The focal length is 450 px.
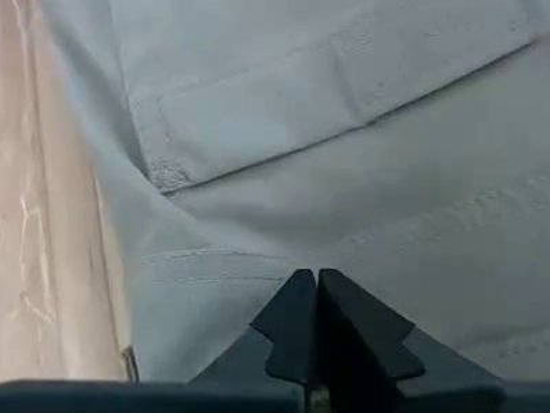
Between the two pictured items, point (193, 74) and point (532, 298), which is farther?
point (193, 74)

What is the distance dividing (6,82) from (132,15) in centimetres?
5.9

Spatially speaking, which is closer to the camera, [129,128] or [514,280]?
[514,280]

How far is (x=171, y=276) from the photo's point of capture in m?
0.131

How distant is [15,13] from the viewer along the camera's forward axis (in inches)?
7.05

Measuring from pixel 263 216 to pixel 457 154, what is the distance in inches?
2.25

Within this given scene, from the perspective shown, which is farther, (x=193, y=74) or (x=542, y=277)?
(x=193, y=74)

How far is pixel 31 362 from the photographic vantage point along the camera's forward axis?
0.150m

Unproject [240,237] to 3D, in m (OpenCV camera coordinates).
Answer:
(-0.010, 0.009, 0.132)

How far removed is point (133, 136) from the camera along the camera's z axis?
14.7cm

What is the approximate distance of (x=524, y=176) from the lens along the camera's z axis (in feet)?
0.389

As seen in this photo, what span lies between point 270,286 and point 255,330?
0.052 m

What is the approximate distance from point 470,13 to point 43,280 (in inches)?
6.31

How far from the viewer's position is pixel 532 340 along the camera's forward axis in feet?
0.362

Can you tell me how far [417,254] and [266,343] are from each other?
0.221 ft

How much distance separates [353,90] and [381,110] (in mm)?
10

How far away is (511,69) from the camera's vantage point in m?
0.125

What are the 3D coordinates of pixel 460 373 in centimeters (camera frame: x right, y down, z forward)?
(2.5, 2.3, 5.9)

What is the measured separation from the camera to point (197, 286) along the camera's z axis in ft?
0.421

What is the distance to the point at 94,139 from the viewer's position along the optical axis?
0.500 ft

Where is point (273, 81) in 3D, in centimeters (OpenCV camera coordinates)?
(0.0, -3.9, 14.1)
